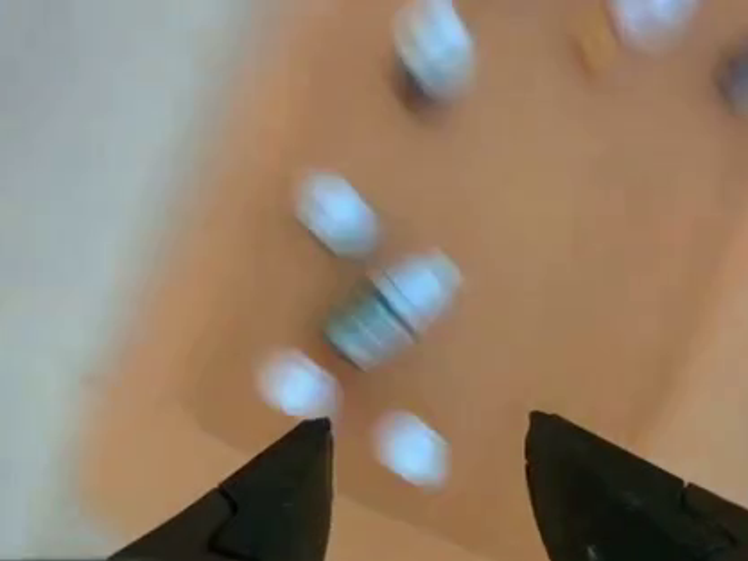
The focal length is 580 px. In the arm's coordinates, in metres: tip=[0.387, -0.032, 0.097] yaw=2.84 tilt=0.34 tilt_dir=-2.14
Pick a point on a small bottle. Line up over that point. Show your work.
Small bottle: at (399, 303)
Spot straight below the gripper: (374, 375)
Error right in the image ≈ 0.007 m
Error up in the image ≈ 0.025 m
Image right, in the arm's axes = (cos(yaw), sin(yaw)) = (cos(2.84), sin(2.84)) = (-0.955, 0.297)
Image up, in the arm's axes = (-sin(yaw), cos(yaw)) = (-0.297, -0.955)
Move = error right · image right + error up · image up = 0.007 · (-0.955, 0.297) + 0.025 · (-0.297, -0.955) = (-0.014, -0.022) m
New position = tip + move = (0.387, -0.032) + (-0.014, -0.022) = (0.373, -0.054) m
Length of the move = √((-0.014)² + (-0.022)²) = 0.026 m
Lined up before the move (within 0.02 m)? 0.026 ≥ 0.02, so no
